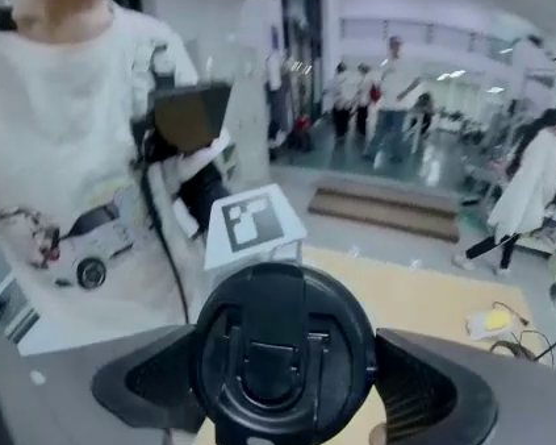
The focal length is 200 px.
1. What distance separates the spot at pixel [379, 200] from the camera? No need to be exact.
Roughly 2.1 m
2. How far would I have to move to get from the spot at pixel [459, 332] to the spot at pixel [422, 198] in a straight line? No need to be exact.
Roughly 2.1 m
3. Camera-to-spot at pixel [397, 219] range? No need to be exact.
Roughly 1.9 m
